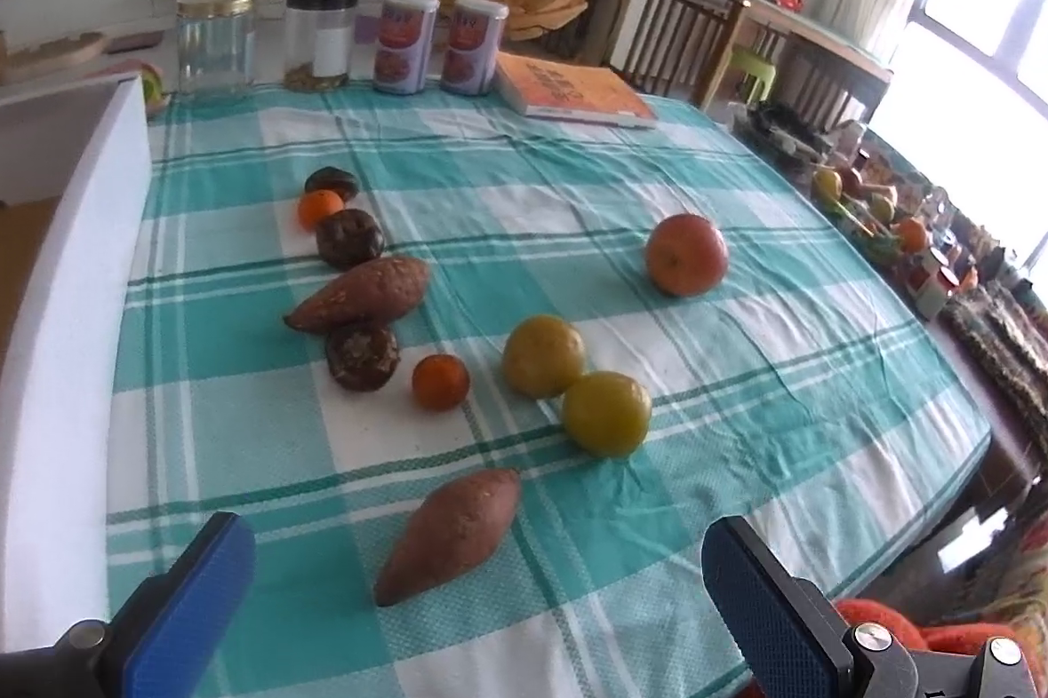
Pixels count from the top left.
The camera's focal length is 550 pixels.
Query: If the photo is revealed on screen with a downward wipe, which of the reddish-brown sweet potato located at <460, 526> or the book shows up first?
A. the book B. the reddish-brown sweet potato
Result: A
Query: Judging sizes from this photo as if everything were the same distance away, would you underestimate or overestimate the size of the reddish-brown sweet potato relative to the large orange-red fruit located at <686, 253>?
A. underestimate B. overestimate
Result: B
Query: If someone looked at this image through the back of the sheet, on which side of the reddish-brown sweet potato would they see the large orange-red fruit located at <686, 253>, right or left?
A. right B. left
Result: B
Query: A tool is carried from the large orange-red fruit located at <686, 253> straight over to the reddish-brown sweet potato. Does it head right or left in the picture?
A. right B. left
Result: B
Query: Suppose a leash fixed at the camera lets a toy go as far as the large orange-red fruit located at <686, 253> at most. Could the toy get to the reddish-brown sweet potato?
A. no B. yes
Result: B
Query: If the photo were a map with north at the top, would the large orange-red fruit located at <686, 253> be south of the book?
A. no B. yes
Result: B
